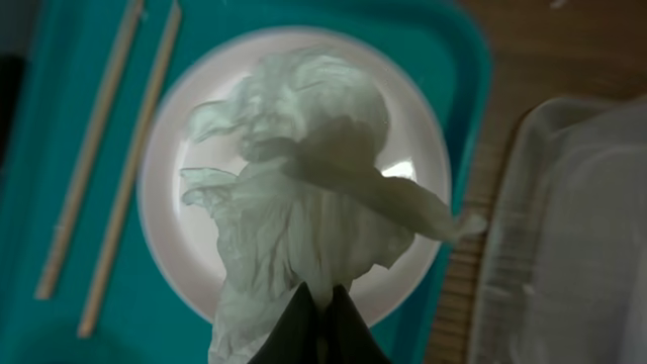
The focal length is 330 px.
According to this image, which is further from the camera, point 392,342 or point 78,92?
point 78,92

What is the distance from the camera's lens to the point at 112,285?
0.230 meters

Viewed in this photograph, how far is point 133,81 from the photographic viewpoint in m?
0.231

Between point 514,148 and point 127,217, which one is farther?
point 127,217

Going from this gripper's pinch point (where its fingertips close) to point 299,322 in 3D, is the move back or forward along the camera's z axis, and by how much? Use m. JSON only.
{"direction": "back", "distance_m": 0.025}

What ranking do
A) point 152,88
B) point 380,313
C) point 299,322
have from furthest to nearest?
point 152,88 > point 380,313 > point 299,322

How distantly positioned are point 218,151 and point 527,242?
0.195 metres

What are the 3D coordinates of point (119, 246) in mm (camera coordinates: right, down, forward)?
(-142, 46, 230)

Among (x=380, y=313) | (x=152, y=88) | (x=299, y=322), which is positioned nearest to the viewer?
(x=299, y=322)

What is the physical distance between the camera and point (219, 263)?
8.26 inches

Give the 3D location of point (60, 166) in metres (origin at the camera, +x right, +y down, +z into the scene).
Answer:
(-0.191, -0.010, 0.238)

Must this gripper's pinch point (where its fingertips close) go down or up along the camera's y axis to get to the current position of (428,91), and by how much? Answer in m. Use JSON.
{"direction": "up", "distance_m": 0.088}

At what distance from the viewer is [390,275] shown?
19.3cm

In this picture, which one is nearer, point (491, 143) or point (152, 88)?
point (491, 143)

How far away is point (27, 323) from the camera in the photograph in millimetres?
239

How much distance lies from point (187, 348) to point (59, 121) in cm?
18.9

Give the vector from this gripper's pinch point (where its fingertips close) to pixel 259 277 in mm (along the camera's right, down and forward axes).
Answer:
(-19, -4, 8)

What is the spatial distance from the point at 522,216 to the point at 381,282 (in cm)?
9.1

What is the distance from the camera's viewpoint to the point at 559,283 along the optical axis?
18.7 centimetres

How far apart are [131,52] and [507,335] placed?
0.308 metres

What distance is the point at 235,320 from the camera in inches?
4.09

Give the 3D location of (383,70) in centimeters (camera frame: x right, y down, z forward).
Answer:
(3.6, -6.3, 18.6)

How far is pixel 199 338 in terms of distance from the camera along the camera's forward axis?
0.719ft

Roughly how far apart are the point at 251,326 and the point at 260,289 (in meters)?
0.011

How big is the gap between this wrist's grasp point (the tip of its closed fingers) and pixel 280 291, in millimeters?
13

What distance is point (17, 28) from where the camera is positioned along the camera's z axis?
24.1cm

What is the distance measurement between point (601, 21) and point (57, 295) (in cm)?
39.9
